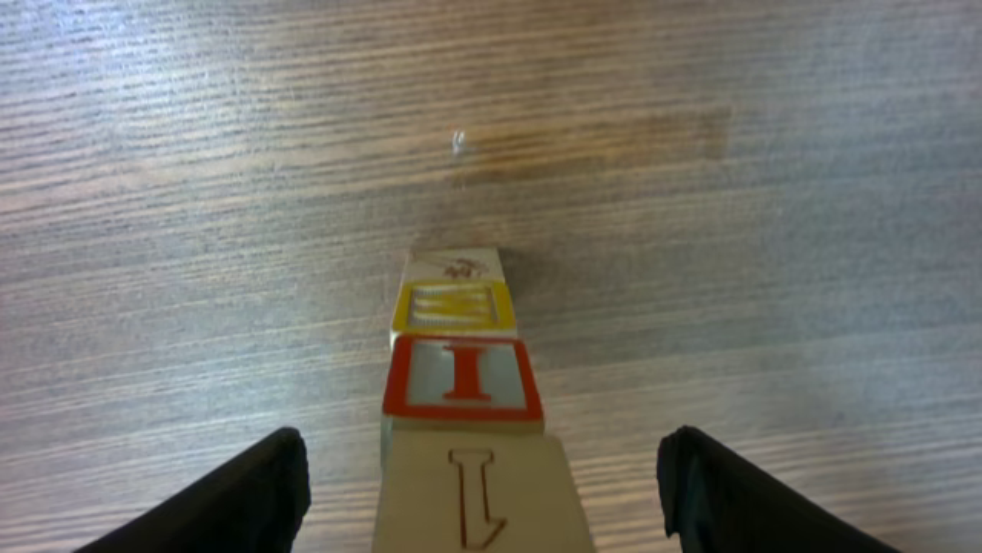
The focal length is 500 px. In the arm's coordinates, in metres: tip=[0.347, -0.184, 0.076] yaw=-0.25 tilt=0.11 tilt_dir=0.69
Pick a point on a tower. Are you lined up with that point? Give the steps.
Tower: pixel (459, 378)
Spot straight below the gripper: (476, 283)
Offset right in the image: about -0.005 m
Offset up in the image: about 0.012 m (measured parallel to the ground, though from here the point appears below the landing spot)
Image right, in the arm's axes = (cos(yaw), sin(yaw)) = (cos(-0.25), sin(-0.25)) = (0.969, -0.247)
Image up, in the arm's axes = (-sin(yaw), cos(yaw)) = (0.247, 0.969)
Move = offset right * image right + offset up * image up = -0.005 * (0.969, -0.247) + 0.012 * (0.247, 0.969) = (-0.002, 0.013) m
Target = tip + move = (0.347, -0.184) + (-0.002, 0.013) = (0.345, -0.171) m
Distance to move = sqrt((-0.002)^2 + 0.013^2) = 0.013 m
Lined up (within 0.02 m)? 0.013 < 0.02, so yes
